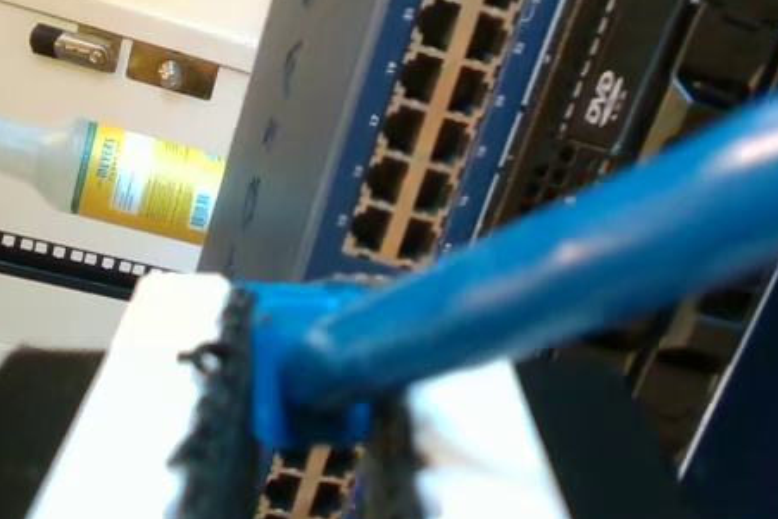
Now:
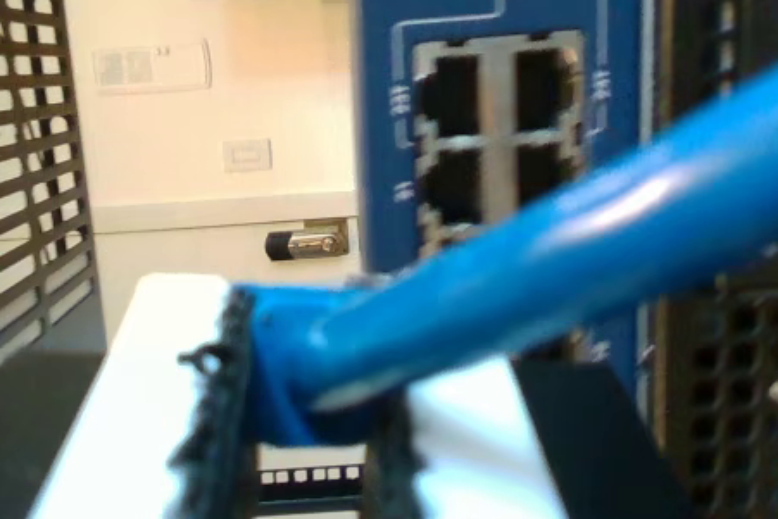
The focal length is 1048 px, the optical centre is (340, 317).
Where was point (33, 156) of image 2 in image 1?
out of view
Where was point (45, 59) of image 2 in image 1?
out of view
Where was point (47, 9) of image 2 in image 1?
out of view
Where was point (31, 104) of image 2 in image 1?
out of view
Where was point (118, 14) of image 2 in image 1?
out of view
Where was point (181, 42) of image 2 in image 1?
out of view
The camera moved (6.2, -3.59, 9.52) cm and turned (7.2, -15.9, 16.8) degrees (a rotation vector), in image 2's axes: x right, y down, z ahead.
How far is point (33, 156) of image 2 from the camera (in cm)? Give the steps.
Match in image 1: out of view, so can't triangulate
Depth by eye ≈ 48.3 cm
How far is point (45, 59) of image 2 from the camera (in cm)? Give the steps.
Match in image 1: out of view, so can't triangulate
Depth by eye ≈ 51.6 cm
